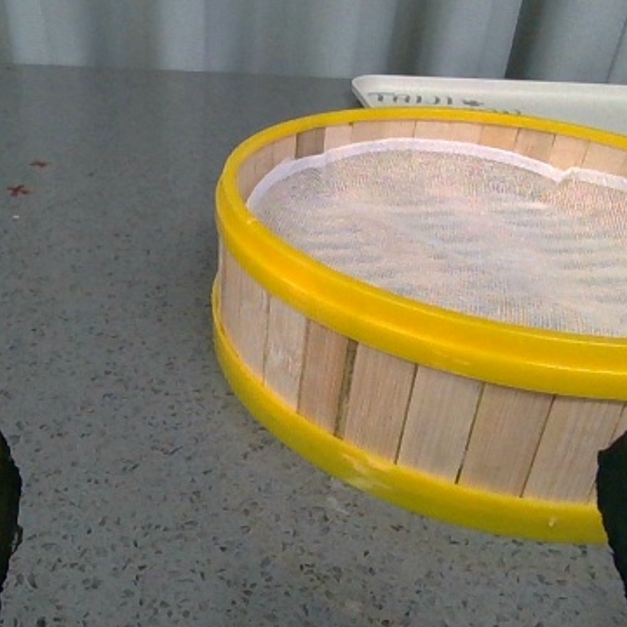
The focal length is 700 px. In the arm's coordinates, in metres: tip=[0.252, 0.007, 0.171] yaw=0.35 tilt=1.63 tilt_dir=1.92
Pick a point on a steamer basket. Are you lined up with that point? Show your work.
Steamer basket: pixel (471, 420)
Going straight down, the gripper lands: below the picture
Offset right in the picture ≈ 0.056 m
Offset up in the picture ≈ 0.073 m
Picture right, in the arm's axes = (cos(yaw), sin(yaw)) = (cos(0.35), sin(0.35)) = (0.939, 0.343)
Picture up, in the arm's axes = (-sin(yaw), cos(yaw)) = (-0.343, 0.939)
Move = offset right · picture right + offset up · picture up = 0.056 · (0.939, 0.343) + 0.073 · (-0.343, 0.939) = (0.028, 0.088) m
New position = tip + move = (0.252, 0.007) + (0.028, 0.088) = (0.280, 0.095) m
Distance to move = √(0.028² + 0.088²) = 0.092 m
Lined up (within 0.02 m)? 0.092 ≥ 0.02, so no
